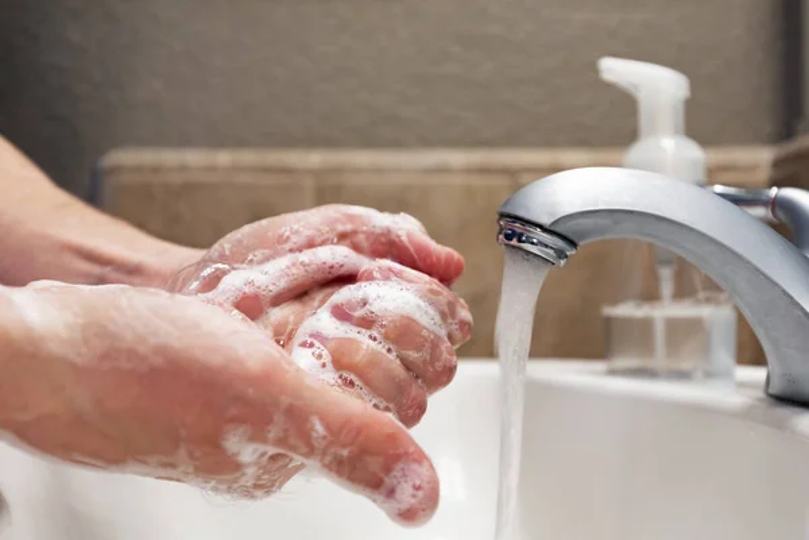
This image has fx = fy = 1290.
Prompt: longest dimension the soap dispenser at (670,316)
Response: About 6.8 inches

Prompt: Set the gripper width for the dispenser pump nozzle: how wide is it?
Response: About 1.6 inches

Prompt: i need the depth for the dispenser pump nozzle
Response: About 28.4 inches

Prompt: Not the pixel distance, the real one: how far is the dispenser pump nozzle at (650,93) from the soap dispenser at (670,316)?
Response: About 4.9 inches

